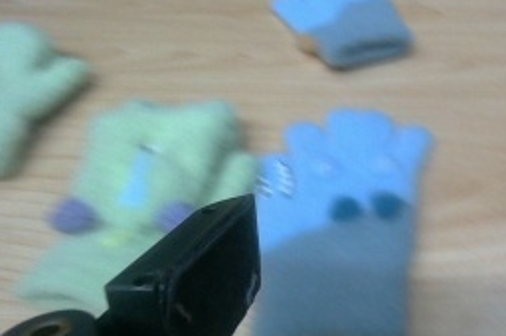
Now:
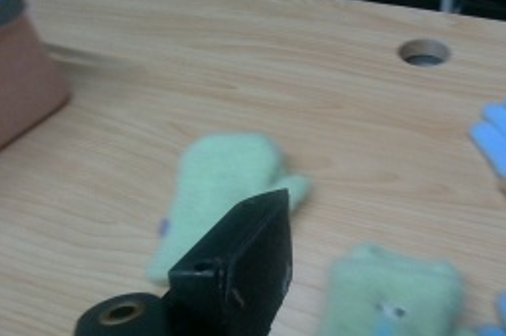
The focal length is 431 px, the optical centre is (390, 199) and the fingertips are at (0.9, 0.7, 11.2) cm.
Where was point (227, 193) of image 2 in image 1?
out of view
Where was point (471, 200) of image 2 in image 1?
[268, 62]
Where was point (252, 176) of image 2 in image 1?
[11, 65]
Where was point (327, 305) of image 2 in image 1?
[86, 153]
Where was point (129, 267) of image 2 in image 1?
out of view
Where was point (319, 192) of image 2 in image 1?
[104, 78]
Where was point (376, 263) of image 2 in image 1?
[144, 111]
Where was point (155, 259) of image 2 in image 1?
out of view
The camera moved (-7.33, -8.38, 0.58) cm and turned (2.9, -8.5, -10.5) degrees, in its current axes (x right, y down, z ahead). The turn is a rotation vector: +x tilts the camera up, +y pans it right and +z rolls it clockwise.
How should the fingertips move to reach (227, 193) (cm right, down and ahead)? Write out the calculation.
In image 1: out of view, so can't triangulate
Depth by eye ≈ 26.3 cm
Right of the camera = (x - centre x) · depth / focal length = (227 - 390) · 26.3 / 431 = -9.9 cm
Down from the camera = (y - centre y) · depth / focal length = (193 - 199) · 26.3 / 431 = -0.4 cm
Offset = (right, down, depth) - fingertips = (-9.9, -0.4, 26.3) - (0.9, 0.7, 11.2) = (-10.8, -1.1, 15.1) cm
Between the fingers? no
